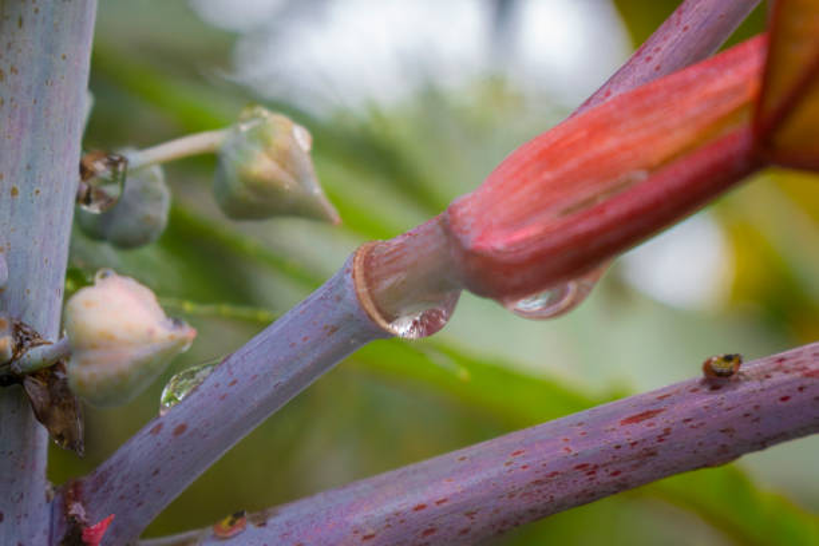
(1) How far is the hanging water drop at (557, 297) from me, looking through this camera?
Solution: 8 centimetres
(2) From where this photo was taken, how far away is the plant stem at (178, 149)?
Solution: 10 centimetres
